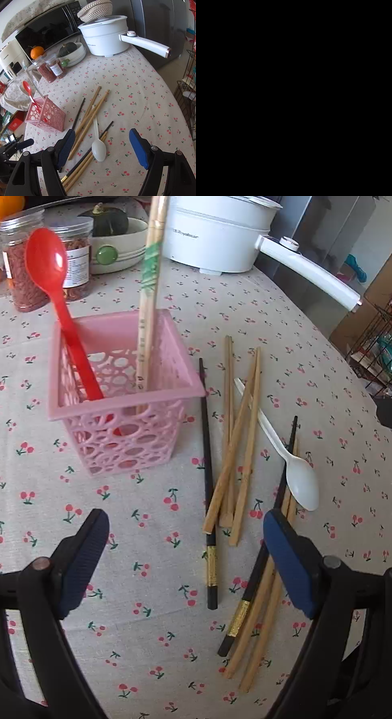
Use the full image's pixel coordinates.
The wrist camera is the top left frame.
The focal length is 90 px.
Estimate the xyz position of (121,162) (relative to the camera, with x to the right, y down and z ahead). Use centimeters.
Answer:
(5.2, 14.3, 16.5)

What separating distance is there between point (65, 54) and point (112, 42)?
23.1cm

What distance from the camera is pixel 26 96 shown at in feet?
1.899

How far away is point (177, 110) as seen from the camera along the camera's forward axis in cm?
18.7

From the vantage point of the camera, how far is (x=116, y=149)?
18.9 cm

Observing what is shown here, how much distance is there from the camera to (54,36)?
0.451m

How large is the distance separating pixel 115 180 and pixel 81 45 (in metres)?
0.535

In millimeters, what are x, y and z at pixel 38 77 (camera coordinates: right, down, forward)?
(-431, -157, 569)

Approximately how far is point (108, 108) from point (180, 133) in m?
0.214

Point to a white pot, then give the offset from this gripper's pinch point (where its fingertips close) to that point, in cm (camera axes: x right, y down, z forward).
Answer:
(106, 40), offset (2.6, -28.8, 21.0)

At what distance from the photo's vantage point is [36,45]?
426 mm

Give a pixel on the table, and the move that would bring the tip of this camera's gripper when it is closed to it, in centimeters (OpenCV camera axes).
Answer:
(140, 96), offset (11.4, -5.3, 12.7)

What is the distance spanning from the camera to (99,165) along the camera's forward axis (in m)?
0.176

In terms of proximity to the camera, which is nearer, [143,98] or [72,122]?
[143,98]

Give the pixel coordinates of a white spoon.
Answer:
[98,144]

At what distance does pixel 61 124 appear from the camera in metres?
0.263

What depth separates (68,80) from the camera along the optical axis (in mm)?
393

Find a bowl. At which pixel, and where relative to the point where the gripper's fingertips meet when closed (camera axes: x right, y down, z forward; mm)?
(75, 55), offset (-118, -249, 278)

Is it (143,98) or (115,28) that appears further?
(115,28)

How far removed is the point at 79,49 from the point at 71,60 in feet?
0.212

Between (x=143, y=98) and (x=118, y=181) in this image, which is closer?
(x=118, y=181)
